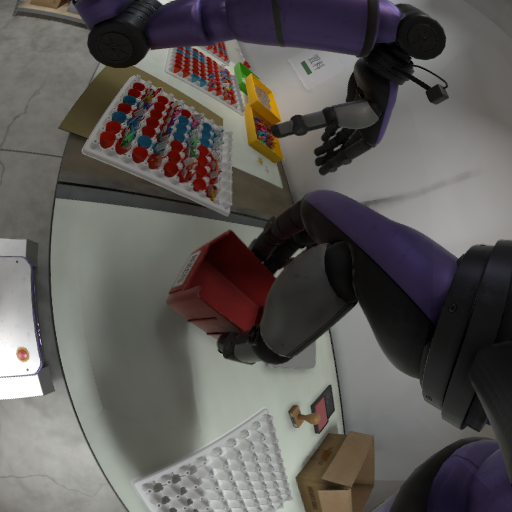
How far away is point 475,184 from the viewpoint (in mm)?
421

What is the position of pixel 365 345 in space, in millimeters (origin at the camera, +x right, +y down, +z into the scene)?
(362, 296, 646)

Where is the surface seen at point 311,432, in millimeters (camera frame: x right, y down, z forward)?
(162, 515, 504)

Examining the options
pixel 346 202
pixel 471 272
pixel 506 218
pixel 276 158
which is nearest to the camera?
pixel 471 272

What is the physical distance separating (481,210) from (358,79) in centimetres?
52.6

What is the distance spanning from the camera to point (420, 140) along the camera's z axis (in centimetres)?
52.6

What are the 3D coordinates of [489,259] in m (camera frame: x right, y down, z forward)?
(0.088, 0.001, 0.052)

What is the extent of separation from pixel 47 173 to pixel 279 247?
3.936 feet

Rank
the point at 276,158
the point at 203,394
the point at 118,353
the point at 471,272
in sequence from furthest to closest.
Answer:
1. the point at 276,158
2. the point at 203,394
3. the point at 118,353
4. the point at 471,272

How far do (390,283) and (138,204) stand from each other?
0.395 m

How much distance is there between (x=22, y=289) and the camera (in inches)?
16.54

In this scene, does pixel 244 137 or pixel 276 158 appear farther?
pixel 276 158

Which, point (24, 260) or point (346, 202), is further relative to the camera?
point (24, 260)

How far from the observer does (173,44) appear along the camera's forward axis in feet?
0.746

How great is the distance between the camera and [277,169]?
81.9 cm

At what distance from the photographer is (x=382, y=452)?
0.535m

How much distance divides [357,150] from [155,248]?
44.7 centimetres

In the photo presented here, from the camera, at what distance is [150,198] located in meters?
0.380

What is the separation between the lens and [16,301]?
0.394m

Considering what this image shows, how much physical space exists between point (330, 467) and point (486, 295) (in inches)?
25.56

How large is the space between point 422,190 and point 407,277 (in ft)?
2.211

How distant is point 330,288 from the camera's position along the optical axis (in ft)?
0.400

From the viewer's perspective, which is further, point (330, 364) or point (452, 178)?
point (330, 364)
